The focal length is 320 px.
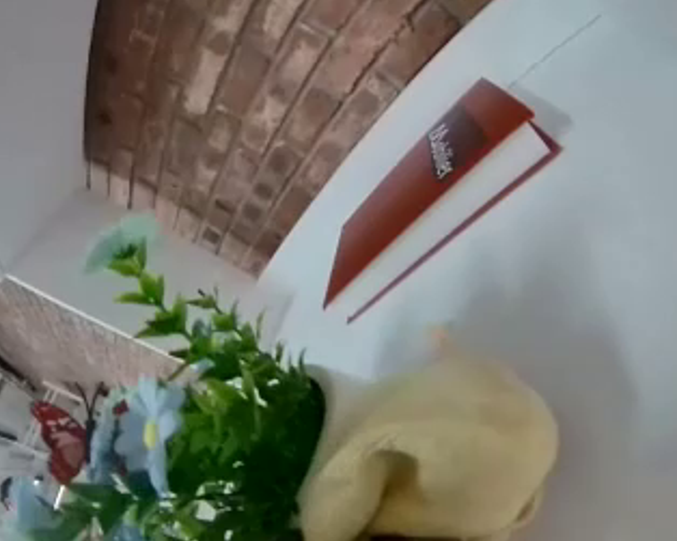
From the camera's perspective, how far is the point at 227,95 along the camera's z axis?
1.720ft

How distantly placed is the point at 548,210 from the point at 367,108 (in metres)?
0.38

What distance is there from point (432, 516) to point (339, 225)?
0.50 m

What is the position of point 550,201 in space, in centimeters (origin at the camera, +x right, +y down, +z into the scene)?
(13.7, -5.2, 20.0)

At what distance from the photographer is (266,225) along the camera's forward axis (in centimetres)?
70.6

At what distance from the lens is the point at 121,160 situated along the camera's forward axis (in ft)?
2.11

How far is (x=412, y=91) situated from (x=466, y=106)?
10.2 cm

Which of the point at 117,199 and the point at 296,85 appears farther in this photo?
the point at 117,199

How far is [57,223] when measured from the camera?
1.772 ft

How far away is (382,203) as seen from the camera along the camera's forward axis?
37.2cm

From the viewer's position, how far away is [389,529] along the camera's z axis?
78 millimetres

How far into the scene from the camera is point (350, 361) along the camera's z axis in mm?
309

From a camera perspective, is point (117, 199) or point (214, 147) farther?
point (117, 199)

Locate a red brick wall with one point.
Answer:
(285, 16)

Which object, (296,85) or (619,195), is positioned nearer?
(619,195)

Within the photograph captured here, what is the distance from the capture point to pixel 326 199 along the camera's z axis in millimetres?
536

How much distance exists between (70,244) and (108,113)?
26.1cm

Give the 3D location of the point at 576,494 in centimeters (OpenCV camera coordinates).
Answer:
(9.4, 7.9, 8.8)
